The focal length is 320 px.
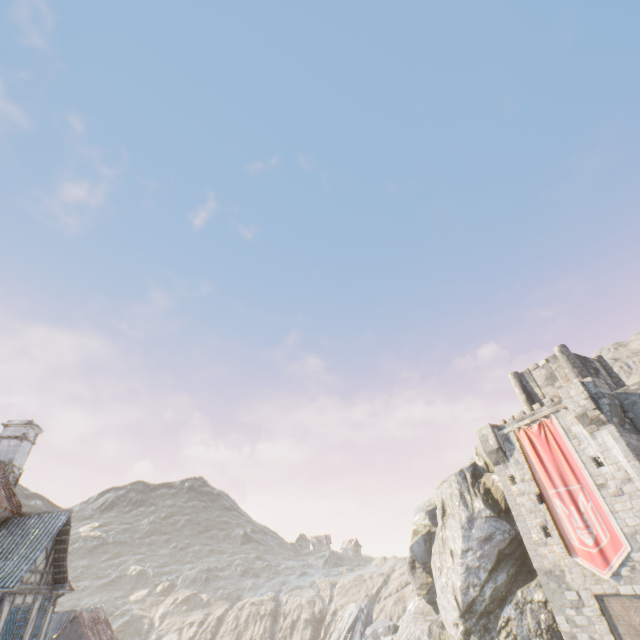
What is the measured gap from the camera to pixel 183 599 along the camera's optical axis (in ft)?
200

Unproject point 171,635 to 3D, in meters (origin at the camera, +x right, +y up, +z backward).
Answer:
(-23.49, -49.91, -50.62)

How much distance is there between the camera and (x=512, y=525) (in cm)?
2477

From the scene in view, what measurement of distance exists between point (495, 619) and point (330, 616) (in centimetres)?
3875

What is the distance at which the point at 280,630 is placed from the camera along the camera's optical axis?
4962 cm

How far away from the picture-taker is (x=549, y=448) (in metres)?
22.1

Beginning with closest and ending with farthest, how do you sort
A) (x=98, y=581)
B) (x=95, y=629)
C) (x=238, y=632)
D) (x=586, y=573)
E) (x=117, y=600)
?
(x=586, y=573), (x=95, y=629), (x=238, y=632), (x=117, y=600), (x=98, y=581)

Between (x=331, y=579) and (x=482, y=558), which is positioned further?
(x=331, y=579)

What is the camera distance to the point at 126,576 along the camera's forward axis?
228 feet

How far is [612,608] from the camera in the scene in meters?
17.9

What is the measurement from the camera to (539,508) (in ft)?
72.2

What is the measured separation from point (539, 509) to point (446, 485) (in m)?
11.0

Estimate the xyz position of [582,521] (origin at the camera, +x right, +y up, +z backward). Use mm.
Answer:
(16035, -12308, -19547)

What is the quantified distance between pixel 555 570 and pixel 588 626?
2637mm

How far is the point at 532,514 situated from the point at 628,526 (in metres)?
5.44

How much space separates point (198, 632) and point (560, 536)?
59157 millimetres

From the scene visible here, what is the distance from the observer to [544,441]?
73.6ft

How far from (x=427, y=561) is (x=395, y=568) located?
45034mm

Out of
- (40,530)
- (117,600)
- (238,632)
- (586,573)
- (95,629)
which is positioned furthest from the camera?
(117,600)

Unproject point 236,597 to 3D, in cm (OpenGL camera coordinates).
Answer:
(-1637, -5439, -6272)

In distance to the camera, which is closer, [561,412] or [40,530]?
[40,530]

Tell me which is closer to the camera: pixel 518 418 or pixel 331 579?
pixel 518 418

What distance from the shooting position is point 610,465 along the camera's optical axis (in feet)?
62.7
